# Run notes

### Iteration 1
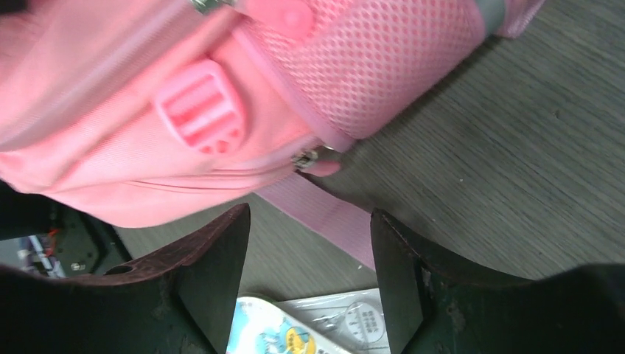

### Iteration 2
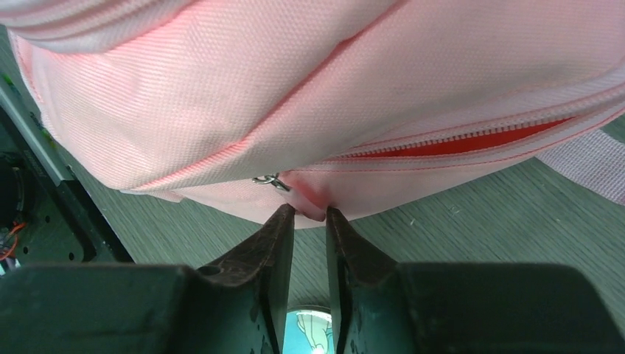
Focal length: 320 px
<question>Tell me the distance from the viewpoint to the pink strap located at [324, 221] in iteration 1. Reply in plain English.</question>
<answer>About 206 mm from the camera.</answer>
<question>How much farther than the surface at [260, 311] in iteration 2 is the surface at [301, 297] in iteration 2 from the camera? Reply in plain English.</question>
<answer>The gap is 131 mm.</answer>
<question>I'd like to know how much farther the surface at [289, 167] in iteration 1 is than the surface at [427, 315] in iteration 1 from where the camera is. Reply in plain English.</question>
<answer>It's 95 mm farther away.</answer>
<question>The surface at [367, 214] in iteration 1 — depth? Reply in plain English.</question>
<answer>The camera is 193 mm from the surface at [367, 214] in iteration 1.</answer>
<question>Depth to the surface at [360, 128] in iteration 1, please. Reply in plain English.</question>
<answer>About 138 mm from the camera.</answer>
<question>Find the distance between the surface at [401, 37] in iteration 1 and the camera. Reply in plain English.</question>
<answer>The depth is 114 mm.</answer>
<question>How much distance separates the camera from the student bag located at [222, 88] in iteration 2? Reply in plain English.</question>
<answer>66 mm from the camera.</answer>
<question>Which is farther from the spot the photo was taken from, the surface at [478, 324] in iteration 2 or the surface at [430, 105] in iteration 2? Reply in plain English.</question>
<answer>The more distant is the surface at [430, 105] in iteration 2.</answer>
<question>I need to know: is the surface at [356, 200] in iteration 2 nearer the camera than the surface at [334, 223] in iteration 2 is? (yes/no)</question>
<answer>no</answer>
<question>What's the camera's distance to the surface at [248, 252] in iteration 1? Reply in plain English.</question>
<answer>About 236 mm.</answer>
